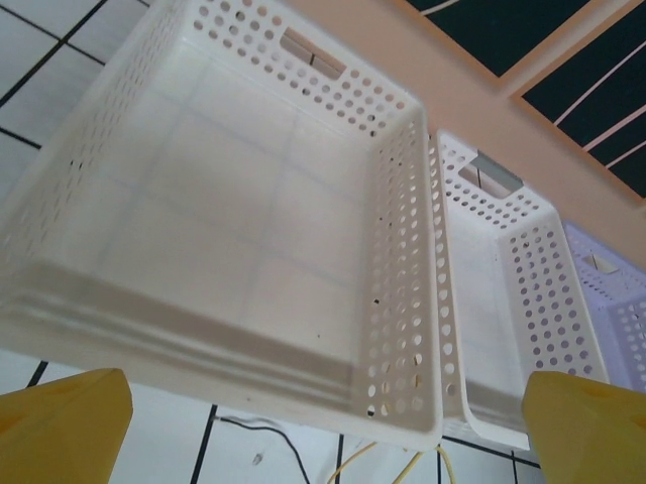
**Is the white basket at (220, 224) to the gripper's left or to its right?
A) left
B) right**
A)

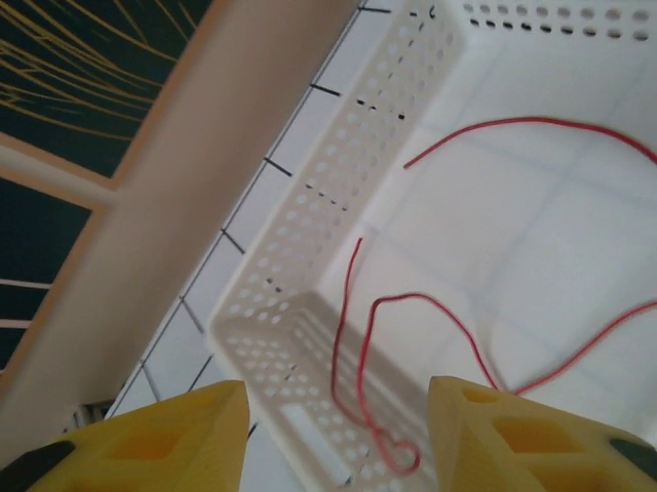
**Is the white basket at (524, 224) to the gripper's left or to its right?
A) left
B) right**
B)

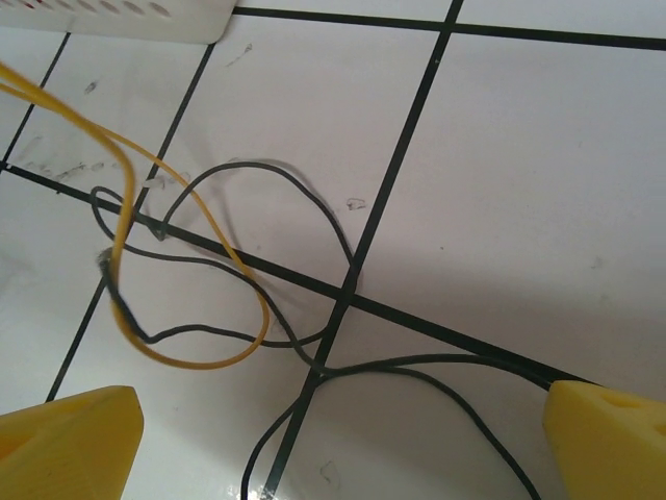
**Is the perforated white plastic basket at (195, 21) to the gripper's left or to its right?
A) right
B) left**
B)

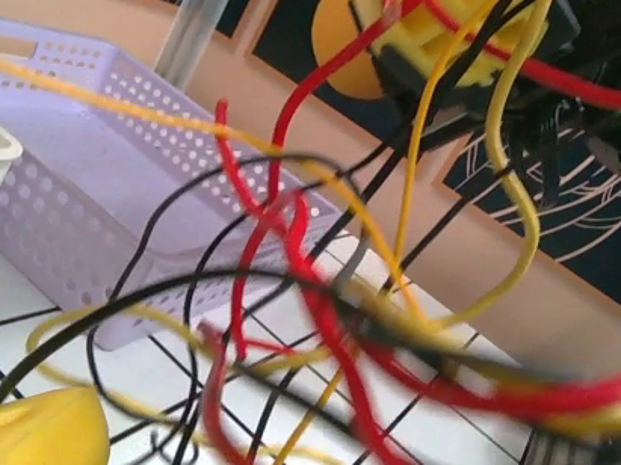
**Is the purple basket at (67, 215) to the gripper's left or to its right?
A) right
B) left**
B)

